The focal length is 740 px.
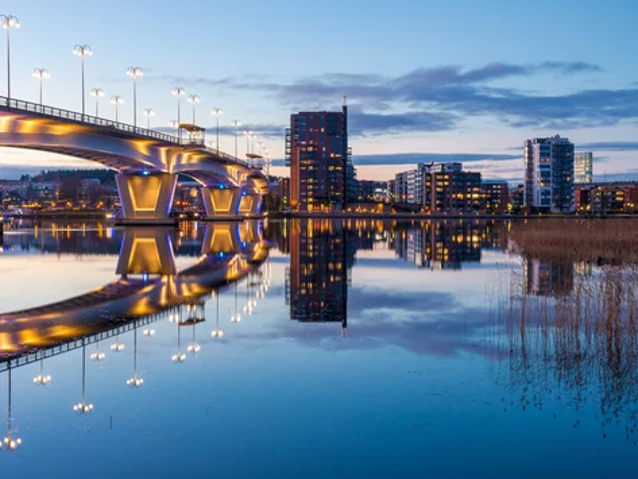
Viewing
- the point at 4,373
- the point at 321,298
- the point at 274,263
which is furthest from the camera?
the point at 274,263

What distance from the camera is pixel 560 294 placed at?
2217 cm

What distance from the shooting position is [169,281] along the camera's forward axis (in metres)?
27.6

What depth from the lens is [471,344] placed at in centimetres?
1518

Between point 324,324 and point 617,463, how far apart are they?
1028 cm

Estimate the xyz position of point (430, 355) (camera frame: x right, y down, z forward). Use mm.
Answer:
(2114, 2196, 14144)

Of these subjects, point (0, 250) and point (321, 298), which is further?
point (0, 250)

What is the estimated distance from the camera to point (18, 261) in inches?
1526

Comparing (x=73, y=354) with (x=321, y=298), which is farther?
(x=321, y=298)

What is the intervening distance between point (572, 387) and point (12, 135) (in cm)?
6045

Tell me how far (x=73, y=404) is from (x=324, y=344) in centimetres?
613

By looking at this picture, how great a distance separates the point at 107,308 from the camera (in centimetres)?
2015

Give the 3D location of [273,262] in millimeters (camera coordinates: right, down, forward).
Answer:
(-2377, 1188, 38287)

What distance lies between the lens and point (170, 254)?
143 ft

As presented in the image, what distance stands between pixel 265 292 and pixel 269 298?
1.81m

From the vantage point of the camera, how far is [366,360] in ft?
44.4

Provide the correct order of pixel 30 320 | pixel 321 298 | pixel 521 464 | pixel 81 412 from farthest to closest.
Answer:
1. pixel 321 298
2. pixel 30 320
3. pixel 81 412
4. pixel 521 464

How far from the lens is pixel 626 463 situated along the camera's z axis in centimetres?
826

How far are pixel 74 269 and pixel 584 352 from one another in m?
26.0

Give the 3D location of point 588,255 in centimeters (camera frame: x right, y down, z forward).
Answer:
(1309, 79, 3661)

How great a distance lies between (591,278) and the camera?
26.9 metres

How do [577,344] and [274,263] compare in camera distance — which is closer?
[577,344]

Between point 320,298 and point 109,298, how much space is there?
6.45 metres
